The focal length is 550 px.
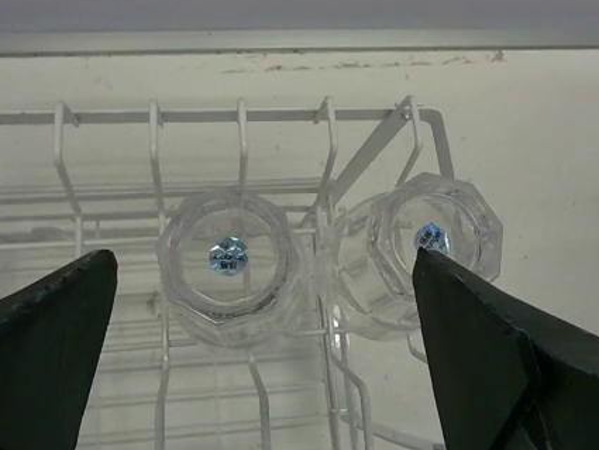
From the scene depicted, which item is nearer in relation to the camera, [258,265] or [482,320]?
[482,320]

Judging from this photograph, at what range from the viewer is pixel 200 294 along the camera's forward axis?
0.589ft

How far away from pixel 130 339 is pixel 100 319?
339 mm

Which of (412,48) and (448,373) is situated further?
(412,48)

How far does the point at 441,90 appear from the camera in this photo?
54.9cm

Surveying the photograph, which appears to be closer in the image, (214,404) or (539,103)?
(214,404)

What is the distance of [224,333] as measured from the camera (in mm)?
184

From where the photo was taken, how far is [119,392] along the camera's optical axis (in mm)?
442

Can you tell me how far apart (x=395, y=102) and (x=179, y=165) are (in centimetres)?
21.7

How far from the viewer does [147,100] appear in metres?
0.505

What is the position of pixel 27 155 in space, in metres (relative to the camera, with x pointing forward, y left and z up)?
(0.477, 0.241, 0.061)

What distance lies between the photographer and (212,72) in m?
0.521

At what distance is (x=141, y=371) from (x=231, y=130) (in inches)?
8.87

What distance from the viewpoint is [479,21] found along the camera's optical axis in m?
0.572

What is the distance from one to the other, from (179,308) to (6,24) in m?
0.451

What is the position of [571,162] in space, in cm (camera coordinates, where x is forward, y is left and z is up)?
(55.0, -27.2, 6.2)

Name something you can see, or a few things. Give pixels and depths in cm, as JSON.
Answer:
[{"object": "rack", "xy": [14, 193], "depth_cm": 46.6}]

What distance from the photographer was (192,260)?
181mm
